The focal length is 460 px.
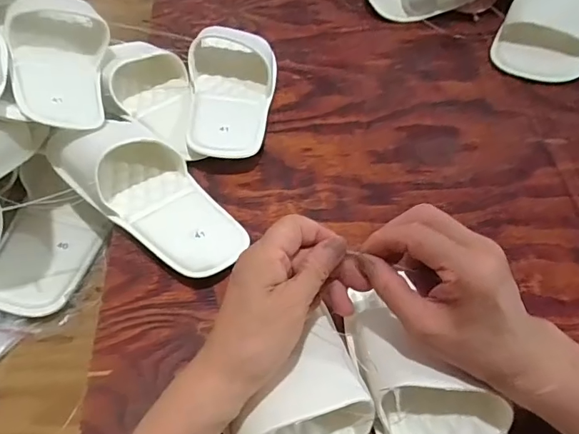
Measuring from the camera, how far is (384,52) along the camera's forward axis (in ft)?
1.99

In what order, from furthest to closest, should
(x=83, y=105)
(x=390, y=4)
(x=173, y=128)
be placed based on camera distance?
(x=390, y=4) → (x=173, y=128) → (x=83, y=105)

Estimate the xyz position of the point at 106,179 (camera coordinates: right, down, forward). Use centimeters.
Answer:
(-17.7, -3.6, 44.1)

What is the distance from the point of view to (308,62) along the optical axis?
593 millimetres

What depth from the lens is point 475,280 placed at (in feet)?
0.85

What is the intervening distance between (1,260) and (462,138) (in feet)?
1.60

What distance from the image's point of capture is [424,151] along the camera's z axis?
494mm

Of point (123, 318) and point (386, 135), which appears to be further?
point (386, 135)

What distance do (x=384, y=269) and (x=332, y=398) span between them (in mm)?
89

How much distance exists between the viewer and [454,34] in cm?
65.4

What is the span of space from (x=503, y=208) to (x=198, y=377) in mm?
337

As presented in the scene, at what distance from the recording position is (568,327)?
1.256 feet

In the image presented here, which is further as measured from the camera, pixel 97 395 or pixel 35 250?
pixel 35 250

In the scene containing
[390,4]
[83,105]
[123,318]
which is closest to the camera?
[123,318]

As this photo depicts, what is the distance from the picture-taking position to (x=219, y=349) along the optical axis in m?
0.27

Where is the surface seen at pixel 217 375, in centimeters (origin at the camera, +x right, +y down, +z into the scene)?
(-4.2, 9.1, 26.3)

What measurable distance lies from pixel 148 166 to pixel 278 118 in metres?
0.15

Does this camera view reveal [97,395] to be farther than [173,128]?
No

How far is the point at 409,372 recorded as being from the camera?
294 millimetres

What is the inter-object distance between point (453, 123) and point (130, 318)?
1.291 feet

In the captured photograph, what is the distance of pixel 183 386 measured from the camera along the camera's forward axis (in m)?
0.27

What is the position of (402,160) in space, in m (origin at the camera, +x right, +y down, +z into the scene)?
(0.116, -0.058, 0.487)

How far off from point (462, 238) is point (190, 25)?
0.53 metres
